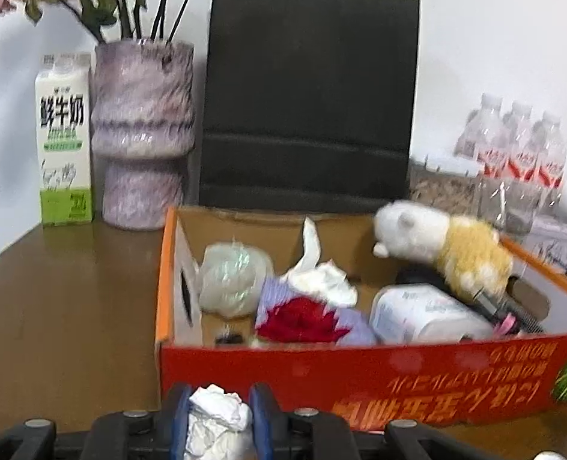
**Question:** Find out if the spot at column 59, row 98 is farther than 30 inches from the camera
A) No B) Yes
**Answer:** A) No

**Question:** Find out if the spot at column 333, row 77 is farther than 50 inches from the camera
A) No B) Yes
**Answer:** A) No

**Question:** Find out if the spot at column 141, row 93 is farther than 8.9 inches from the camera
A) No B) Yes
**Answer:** B) Yes

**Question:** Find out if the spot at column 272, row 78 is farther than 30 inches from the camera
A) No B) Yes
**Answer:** A) No

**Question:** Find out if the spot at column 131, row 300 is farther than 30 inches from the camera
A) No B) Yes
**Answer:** A) No

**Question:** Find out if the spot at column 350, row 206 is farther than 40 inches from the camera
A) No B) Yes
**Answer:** A) No

